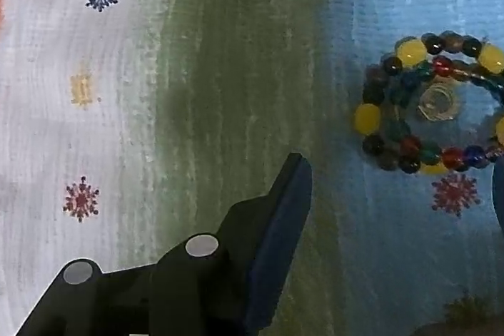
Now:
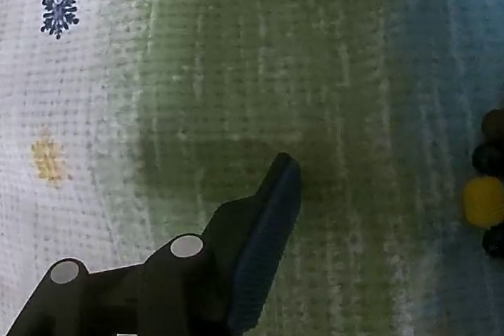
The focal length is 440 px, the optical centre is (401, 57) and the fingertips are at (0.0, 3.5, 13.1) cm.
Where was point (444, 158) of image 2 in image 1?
[343, 92]
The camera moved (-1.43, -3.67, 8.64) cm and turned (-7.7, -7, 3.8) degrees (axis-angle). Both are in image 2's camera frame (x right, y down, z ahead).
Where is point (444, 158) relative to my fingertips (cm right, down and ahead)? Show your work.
Match in image 1: (343, 92)
Lens distortion: small
With the camera's turn undone = (343, 92) rotated by (7.7, 7, -3.8) degrees = (398, 35)
Parallax in y = 35 - 158 = -123 px
Pixels from centre = 35 - 57 = -22 px
Depth = (focal length * move down - pixels from centre * move ahead) / parallax = (440 * (-3.67) - (-22) * 8.64) / (-123) = (-1614.8 - (-190.08)) / (-123) = -1424.72 / (-123) = 11.6 cm
Right of the camera = (x - centre x) * depth / focal length = (444 - 401) * 11.6 / 440 = 1.1 cm
Down from the camera = (y - centre y) * depth / focal length = (158 - 57) * 11.6 / 440 = 2.7 cm
From the fingertips = (right, down, depth) - fingertips = (1.1, 2.7, 11.6) - (0.0, 3.5, 13.1) = (1.1, -0.8, -1.5) cm
If I closed now, would that point be between the fingertips? maybe
